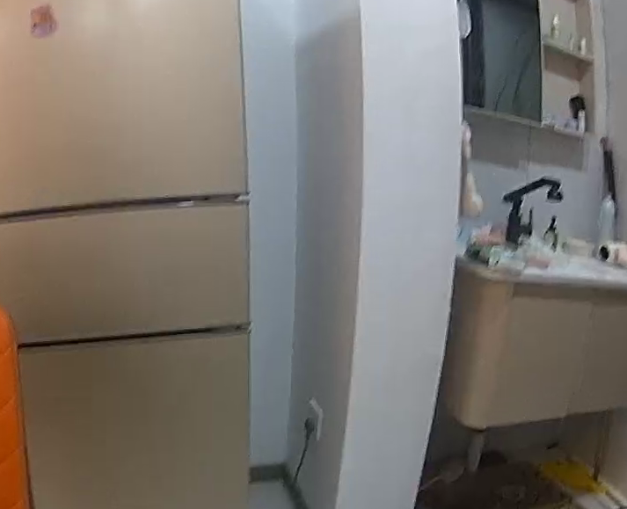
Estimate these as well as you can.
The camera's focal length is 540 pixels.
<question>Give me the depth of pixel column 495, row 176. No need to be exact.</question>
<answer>169 cm.</answer>
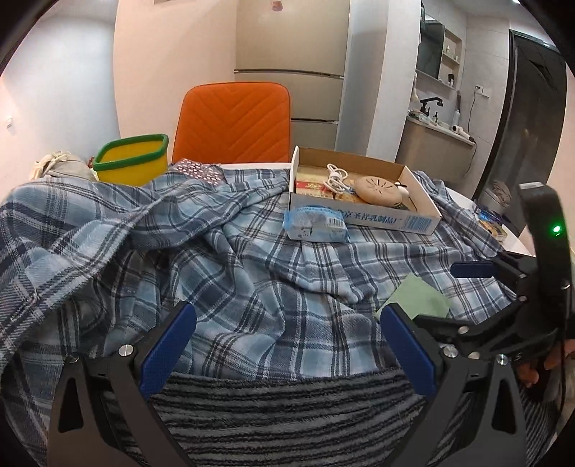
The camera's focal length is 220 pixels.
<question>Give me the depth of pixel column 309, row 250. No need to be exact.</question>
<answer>26 cm.</answer>
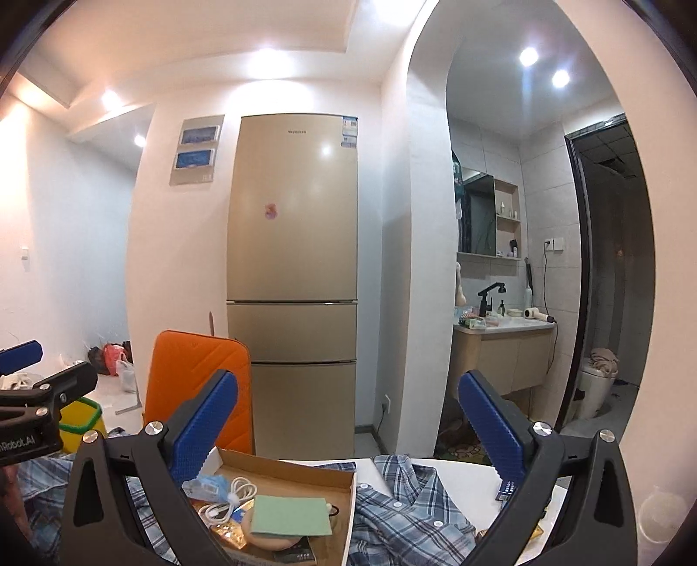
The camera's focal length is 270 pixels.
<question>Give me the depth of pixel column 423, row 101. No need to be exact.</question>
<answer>110 cm.</answer>
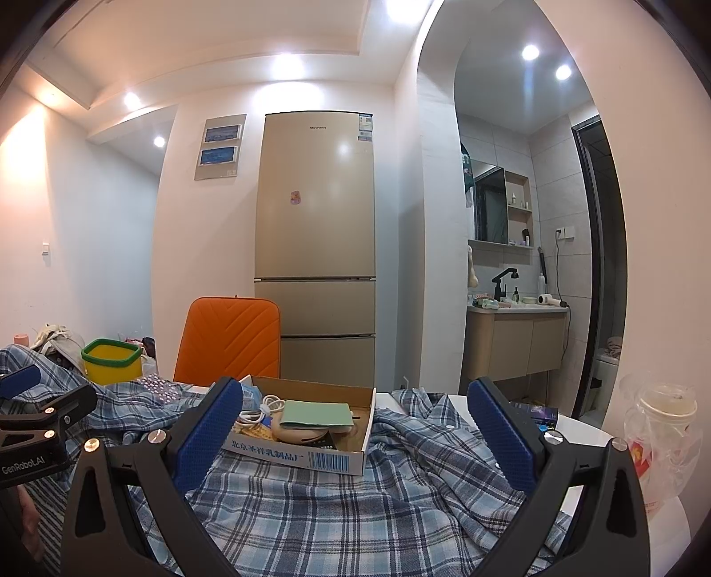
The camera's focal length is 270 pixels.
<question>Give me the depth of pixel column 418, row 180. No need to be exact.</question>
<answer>129 cm.</answer>
